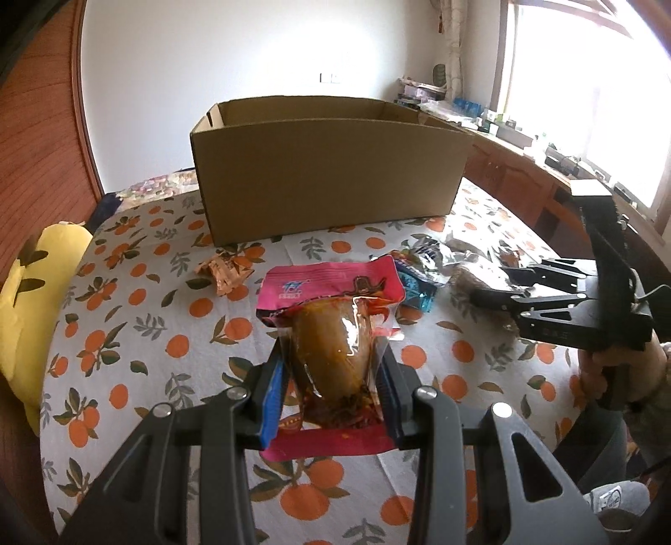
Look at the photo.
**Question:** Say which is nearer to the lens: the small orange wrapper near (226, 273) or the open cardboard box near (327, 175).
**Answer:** The small orange wrapper.

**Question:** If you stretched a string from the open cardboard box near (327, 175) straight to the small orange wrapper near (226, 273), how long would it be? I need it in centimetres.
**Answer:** 12.7 cm.

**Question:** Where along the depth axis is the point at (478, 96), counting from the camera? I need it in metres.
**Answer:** 1.373 m.

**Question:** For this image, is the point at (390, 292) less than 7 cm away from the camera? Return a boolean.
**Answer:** False

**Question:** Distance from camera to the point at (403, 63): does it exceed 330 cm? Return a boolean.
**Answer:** False

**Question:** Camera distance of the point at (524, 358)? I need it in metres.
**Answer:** 0.173 m.

